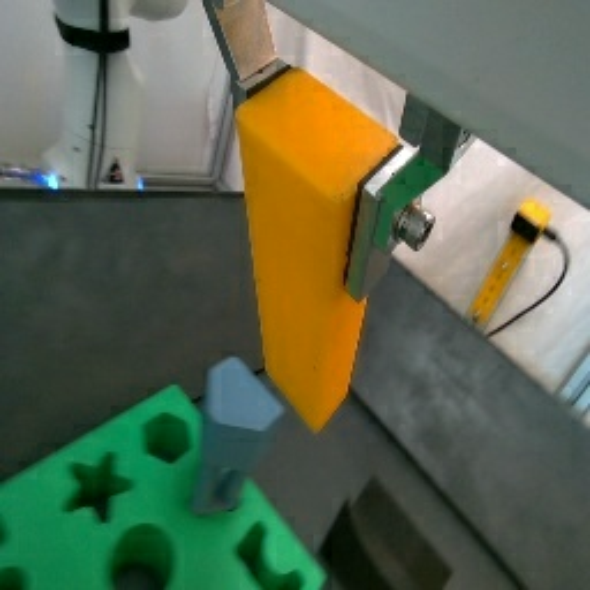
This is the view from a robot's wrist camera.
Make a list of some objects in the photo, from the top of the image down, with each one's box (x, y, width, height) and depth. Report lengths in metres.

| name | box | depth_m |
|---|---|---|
| yellow sensor bar | [468, 198, 83, 132] | 0.563 |
| gray pentagonal peg | [194, 357, 89, 157] | 0.296 |
| green shape sorting board | [0, 387, 325, 203] | 0.316 |

